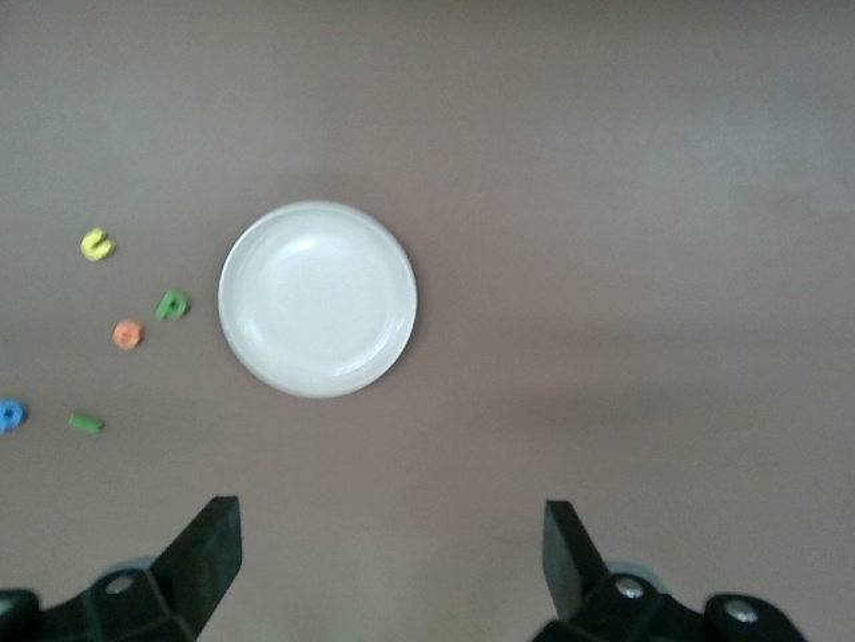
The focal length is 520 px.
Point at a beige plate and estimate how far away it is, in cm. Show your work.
Location: (319, 300)
Edges: (218, 299), (417, 299)
Size in pixels = 417 − 218 = 199 px
True size ≈ 20.1 cm
Distance = focal length × true size / size in pixels = 520 × 20.1 / 199 = 52.5 cm
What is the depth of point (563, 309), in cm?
56.5
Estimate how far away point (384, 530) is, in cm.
60.6
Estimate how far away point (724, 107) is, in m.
0.532
